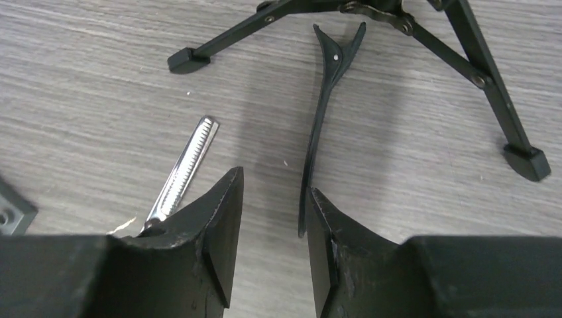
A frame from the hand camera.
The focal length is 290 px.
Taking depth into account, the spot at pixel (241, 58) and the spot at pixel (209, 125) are 4.2 centimetres apart.
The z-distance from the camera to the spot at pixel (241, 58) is 16.1 centimetres.
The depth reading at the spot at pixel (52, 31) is 17.2 centimetres.
